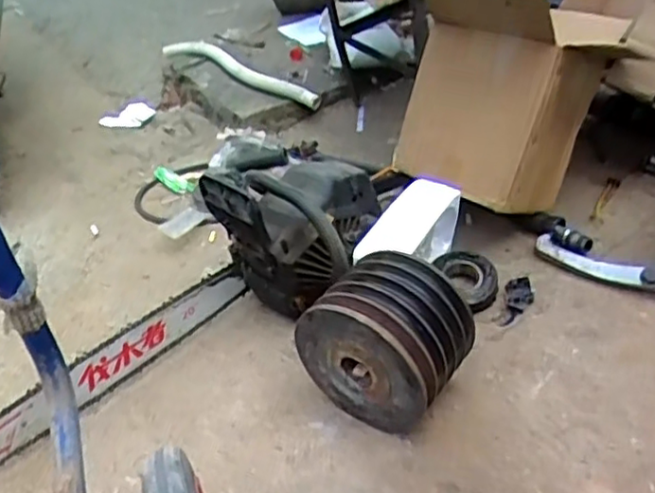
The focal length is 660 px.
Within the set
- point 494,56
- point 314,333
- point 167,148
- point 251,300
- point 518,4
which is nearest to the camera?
point 518,4

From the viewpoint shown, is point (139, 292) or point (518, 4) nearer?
point (518, 4)

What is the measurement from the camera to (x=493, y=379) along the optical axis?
90.7cm

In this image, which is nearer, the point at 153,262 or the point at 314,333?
the point at 314,333

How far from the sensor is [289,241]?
94.8cm

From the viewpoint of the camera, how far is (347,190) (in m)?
0.929

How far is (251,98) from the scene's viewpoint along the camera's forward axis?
112.8 centimetres

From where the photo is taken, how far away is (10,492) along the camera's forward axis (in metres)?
0.868

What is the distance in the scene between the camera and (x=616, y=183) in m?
0.892

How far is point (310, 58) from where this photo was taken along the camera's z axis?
103.1 cm

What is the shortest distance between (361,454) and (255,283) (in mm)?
300

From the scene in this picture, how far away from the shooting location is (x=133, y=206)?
3.896ft

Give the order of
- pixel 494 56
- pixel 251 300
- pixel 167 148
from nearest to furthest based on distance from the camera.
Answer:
pixel 494 56 < pixel 251 300 < pixel 167 148

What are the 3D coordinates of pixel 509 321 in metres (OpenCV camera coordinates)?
(0.260, 0.107, 0.937)

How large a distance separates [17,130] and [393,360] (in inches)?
38.88

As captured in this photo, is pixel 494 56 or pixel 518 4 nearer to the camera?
pixel 518 4

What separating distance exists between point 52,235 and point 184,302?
363 millimetres

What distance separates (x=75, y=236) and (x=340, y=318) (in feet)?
1.982

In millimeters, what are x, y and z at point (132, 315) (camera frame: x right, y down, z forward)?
(-314, 110, 1055)

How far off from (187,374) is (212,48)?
0.555m

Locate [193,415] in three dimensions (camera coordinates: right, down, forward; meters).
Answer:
(-0.195, 0.246, 0.956)

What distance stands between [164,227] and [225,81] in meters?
0.279

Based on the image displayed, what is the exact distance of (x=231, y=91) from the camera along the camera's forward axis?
1159mm
